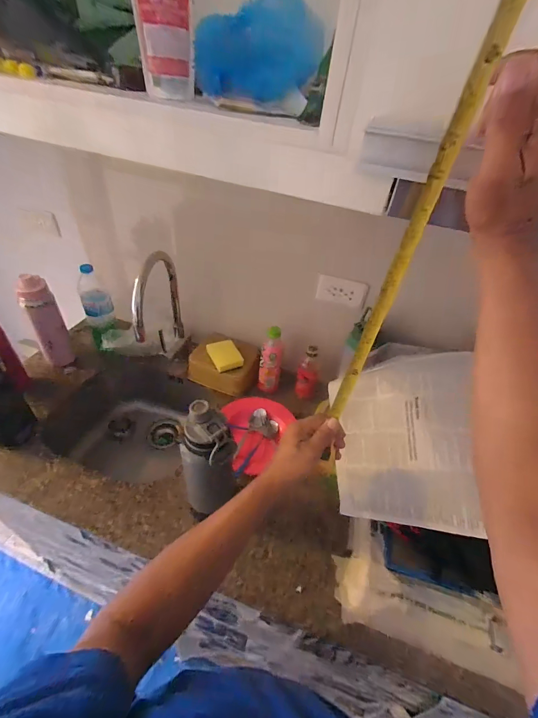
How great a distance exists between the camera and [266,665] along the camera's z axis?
0.890 meters

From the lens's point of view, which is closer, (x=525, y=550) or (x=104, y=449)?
(x=525, y=550)

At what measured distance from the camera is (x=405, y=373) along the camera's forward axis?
63.3cm

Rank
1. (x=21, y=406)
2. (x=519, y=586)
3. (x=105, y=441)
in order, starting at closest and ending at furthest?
(x=519, y=586) < (x=21, y=406) < (x=105, y=441)

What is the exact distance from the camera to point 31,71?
16.62 inches

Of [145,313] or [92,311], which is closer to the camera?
[92,311]

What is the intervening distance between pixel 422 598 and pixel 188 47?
898 millimetres

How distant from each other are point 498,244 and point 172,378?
95.1cm

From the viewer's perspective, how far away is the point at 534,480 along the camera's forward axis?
0.837 feet

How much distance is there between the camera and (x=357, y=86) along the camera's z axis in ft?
1.001

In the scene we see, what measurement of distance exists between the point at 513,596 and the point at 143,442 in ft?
3.244

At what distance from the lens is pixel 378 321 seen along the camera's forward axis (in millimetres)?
366

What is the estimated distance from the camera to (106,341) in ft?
2.989

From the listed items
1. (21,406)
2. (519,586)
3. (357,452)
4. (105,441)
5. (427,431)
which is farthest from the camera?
(105,441)

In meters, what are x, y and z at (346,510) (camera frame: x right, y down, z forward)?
(0.153, 0.301, 0.637)

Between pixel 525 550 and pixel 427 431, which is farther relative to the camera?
pixel 427 431

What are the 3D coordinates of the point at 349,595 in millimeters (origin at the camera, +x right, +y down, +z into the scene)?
(151, 443, 601)

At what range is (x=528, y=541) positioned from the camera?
9.63 inches

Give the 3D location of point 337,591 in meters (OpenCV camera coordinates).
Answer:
(0.131, 0.443, 0.612)

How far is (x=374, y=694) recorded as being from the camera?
2.460 ft

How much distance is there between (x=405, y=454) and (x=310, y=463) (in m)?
0.221

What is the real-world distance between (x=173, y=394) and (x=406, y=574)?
0.791 metres

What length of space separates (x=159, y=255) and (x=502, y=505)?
71.4 cm
